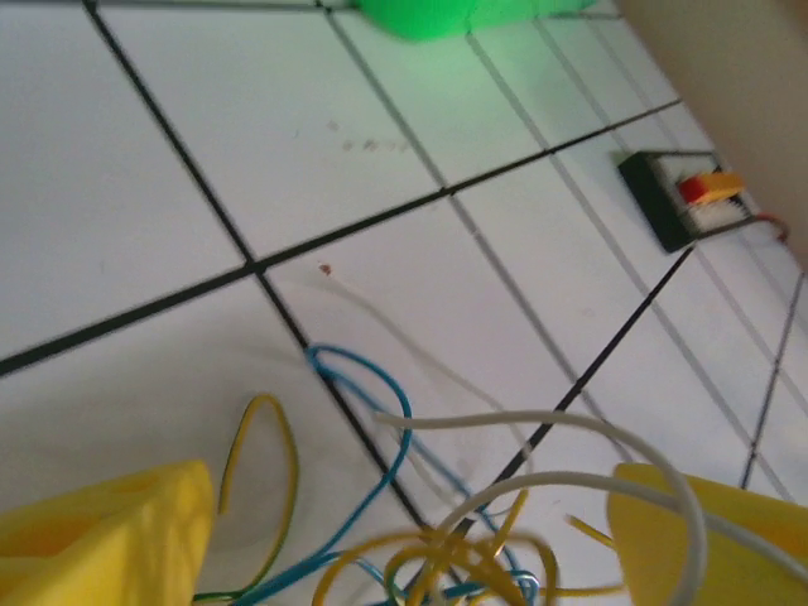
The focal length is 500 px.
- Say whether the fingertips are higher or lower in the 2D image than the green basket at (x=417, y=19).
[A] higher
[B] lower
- B
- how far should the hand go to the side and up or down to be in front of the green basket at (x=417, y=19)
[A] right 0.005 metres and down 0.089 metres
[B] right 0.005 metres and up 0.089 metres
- B
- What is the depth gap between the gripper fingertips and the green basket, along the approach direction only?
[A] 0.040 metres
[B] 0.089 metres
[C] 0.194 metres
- C
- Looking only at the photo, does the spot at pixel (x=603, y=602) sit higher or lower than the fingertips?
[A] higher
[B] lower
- B
